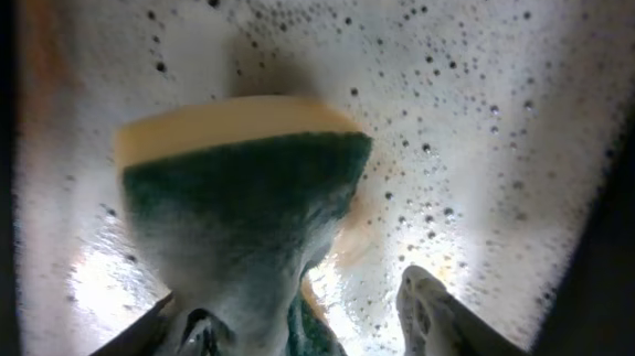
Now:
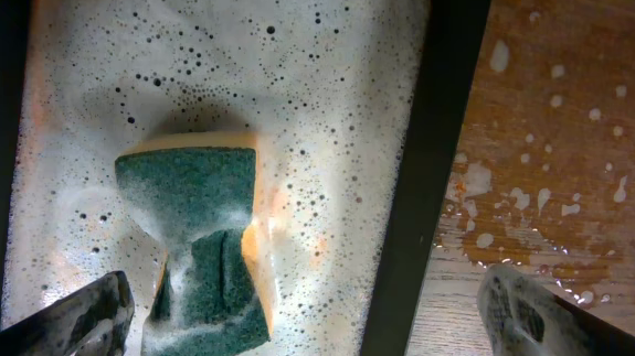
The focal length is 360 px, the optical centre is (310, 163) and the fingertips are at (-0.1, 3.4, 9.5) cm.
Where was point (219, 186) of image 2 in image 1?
[304, 205]
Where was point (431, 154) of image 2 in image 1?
out of view
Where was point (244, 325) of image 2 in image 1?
out of view
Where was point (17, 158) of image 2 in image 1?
[16, 128]
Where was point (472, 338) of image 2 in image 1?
out of view
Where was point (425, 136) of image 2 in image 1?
out of view
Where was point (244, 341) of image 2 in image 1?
out of view
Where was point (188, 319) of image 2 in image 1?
out of view
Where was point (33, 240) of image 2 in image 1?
[50, 241]
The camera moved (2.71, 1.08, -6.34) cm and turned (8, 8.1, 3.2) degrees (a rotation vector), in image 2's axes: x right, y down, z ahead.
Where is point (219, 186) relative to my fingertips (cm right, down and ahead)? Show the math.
In image 1: (304, 205)
Lens distortion: small
Without the rotation = (304, 205) rotated by (-8, -8.1, -3.2) degrees = (256, 260)
Parallax in y = 260 - 186 = 74 px
Pixels from centre = 260 - 163 = 97 px
Depth = (focal length × move down - pixels from centre × move ahead) / parallax = (360 × 1.08 - 97 × (-6.34)) / 74 = (388.8 - (-614.98)) / 74 = 1003.78 / 74 = 13.6 cm
Right of the camera = (x - centre x) × depth / focal length = (219 - 310) × 13.6 / 360 = -3.4 cm
Down from the camera = (y - centre y) × depth / focal length = (186 - 163) × 13.6 / 360 = 0.9 cm
Offset = (right, down, depth) - fingertips = (-3.4, 0.9, 13.6) - (-0.1, 3.4, 9.5) = (-3.3, -2.5, 4.1) cm
If I closed now, would that point be between the fingertips? no
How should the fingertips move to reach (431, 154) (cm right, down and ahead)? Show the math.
In image 1: out of view, so can't triangulate
Depth ≈ 15.7 cm
Right of the camera = (x - centre x) × depth / focal length = (431 - 310) × 15.7 / 360 = 5.3 cm
Down from the camera = (y - centre y) × depth / focal length = (154 - 163) × 15.7 / 360 = -0.4 cm
Offset = (right, down, depth) - fingertips = (5.3, -0.4, 15.7) - (-0.1, 3.4, 9.5) = (5.4, -3.8, 6.2) cm
If I closed now, would that point be between the fingertips? no
